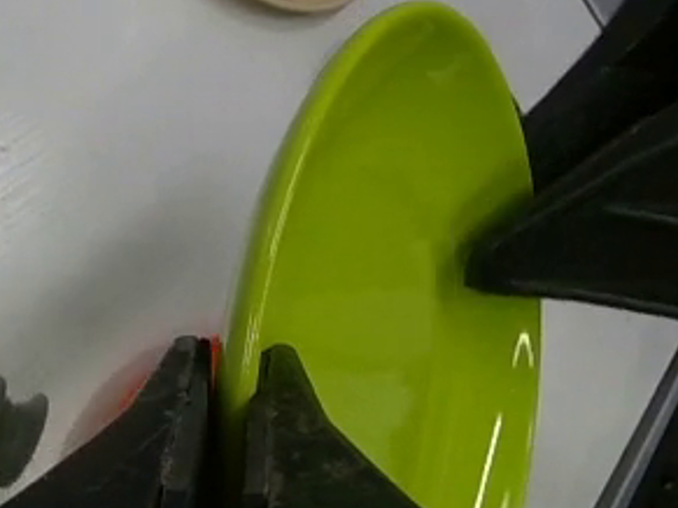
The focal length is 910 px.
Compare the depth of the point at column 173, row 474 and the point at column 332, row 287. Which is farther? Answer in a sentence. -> It's the point at column 332, row 287.
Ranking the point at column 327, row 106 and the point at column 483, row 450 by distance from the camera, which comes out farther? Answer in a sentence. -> The point at column 483, row 450 is deeper.
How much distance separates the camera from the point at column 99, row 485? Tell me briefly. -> 84 mm, roughly.
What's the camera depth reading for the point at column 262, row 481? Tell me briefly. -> Depth: 86 mm.
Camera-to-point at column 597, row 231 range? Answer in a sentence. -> The point at column 597, row 231 sits about 221 mm away.
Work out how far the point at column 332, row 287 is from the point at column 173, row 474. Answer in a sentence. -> It's about 100 mm.
